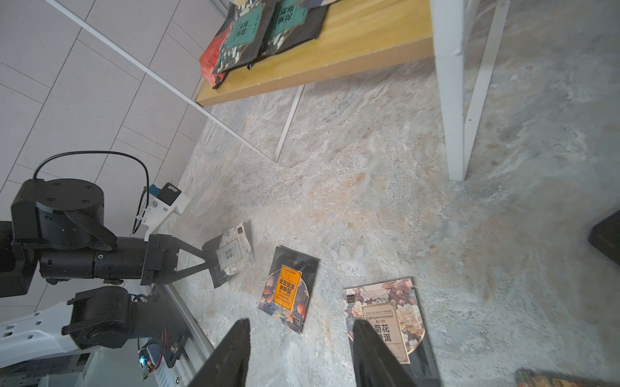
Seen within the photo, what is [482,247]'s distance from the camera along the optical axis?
0.196 metres

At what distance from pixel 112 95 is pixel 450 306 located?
82.3 centimetres

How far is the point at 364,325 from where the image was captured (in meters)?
0.085

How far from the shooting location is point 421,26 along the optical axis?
0.111m

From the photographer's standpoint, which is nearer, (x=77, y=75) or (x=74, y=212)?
(x=74, y=212)

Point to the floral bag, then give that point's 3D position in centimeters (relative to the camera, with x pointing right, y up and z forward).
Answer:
(386, 322), at (8.8, -11.2, 22.2)

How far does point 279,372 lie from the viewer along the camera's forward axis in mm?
279

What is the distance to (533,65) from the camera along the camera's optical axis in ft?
0.705

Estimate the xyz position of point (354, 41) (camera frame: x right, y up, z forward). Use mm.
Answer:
(34, 97, 138)

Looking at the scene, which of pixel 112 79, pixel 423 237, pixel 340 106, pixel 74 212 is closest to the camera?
pixel 423 237

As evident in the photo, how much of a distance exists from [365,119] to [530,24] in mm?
181

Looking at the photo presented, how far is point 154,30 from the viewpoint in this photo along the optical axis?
0.603 meters

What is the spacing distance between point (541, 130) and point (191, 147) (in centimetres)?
79.9

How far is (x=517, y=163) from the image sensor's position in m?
0.199

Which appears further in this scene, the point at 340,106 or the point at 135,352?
the point at 135,352

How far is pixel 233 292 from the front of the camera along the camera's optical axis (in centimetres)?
37.5

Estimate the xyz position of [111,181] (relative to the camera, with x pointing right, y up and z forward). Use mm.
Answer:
(-534, 65, 614)

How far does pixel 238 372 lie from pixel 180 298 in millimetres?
480
